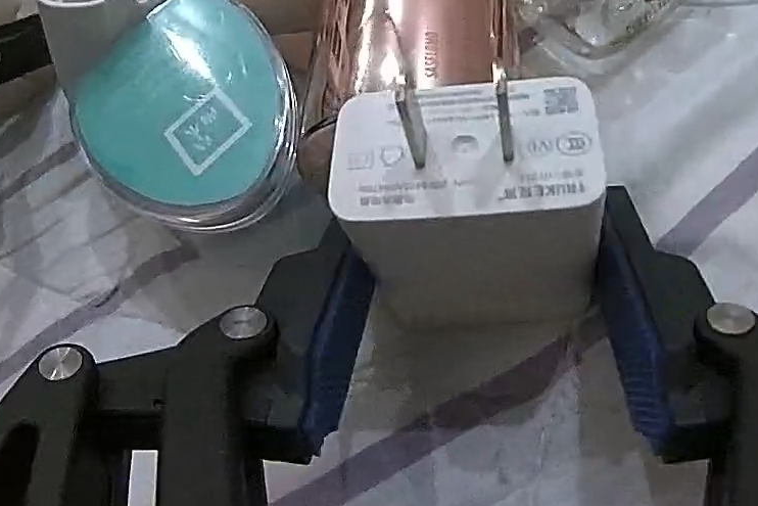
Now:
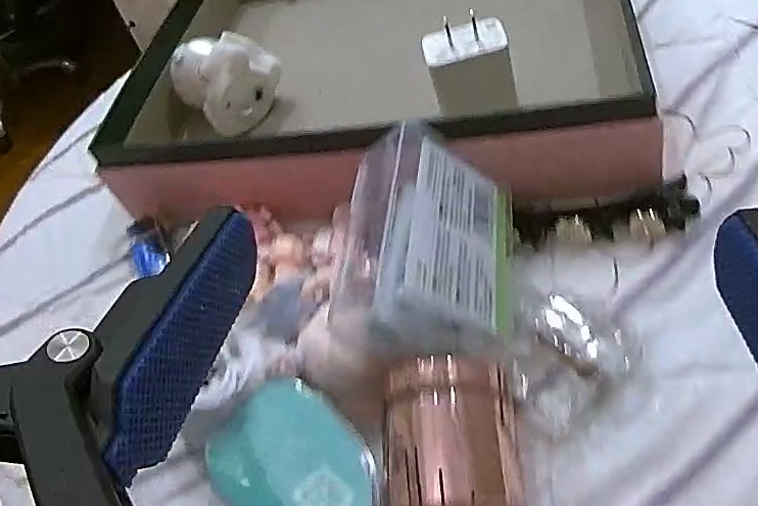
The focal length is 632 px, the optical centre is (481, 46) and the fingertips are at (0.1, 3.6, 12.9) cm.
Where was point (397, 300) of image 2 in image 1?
out of view
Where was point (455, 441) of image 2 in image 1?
[422, 10]
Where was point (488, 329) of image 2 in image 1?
out of view
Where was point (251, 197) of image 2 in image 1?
out of view
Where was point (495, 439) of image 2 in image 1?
[485, 18]
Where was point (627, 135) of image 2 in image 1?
out of view
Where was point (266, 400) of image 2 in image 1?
[165, 19]
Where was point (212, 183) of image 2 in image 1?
out of view
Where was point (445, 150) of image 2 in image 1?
out of view
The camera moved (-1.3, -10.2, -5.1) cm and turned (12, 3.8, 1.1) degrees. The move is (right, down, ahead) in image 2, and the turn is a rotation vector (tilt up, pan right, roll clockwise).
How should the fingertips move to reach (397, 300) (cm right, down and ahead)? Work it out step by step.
Same point in image 1: out of view, so can't triangulate
Depth by eye: about 19.3 cm
Right of the camera: about -2.7 cm
Down from the camera: about 8.3 cm
From the fingertips = (right, down, depth) - fingertips = (-2.7, 8.3, 19.3) - (0.1, 3.6, 12.9) = (-2.8, 4.7, 6.4) cm
Between the fingers? no
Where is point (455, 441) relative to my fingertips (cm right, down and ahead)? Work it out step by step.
Same point in image 1: (422, 10)
Lens distortion: too large to triangulate
Depth by eye: about 16.6 cm
Right of the camera: about -0.8 cm
Down from the camera: about 12.1 cm
From the fingertips = (right, down, depth) - fingertips = (-0.8, 12.1, 16.6) - (0.1, 3.6, 12.9) = (-0.9, 8.5, 3.7) cm
Between the fingers? no
